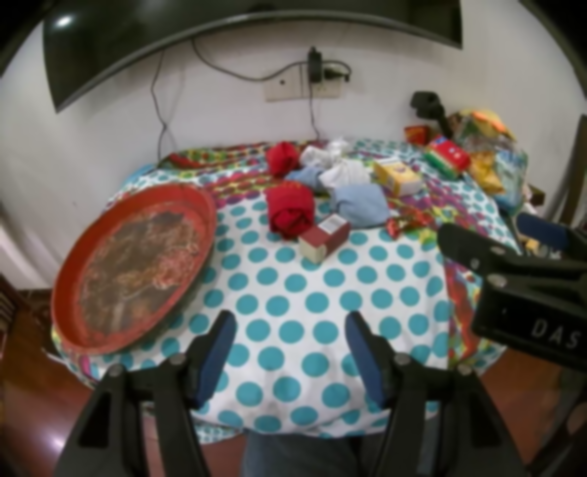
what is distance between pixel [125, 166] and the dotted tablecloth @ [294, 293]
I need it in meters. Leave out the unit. 0.604
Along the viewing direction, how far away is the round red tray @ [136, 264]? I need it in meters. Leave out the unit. 0.282
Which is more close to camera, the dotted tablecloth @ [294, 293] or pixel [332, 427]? pixel [332, 427]
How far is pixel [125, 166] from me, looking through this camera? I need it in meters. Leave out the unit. 0.479
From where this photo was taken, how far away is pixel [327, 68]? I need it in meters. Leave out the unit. 0.361
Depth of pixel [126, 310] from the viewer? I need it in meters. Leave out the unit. 0.231
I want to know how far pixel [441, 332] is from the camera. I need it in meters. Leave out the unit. 0.168
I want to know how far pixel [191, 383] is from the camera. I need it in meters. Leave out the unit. 0.064
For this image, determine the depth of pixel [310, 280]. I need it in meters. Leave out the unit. 0.247
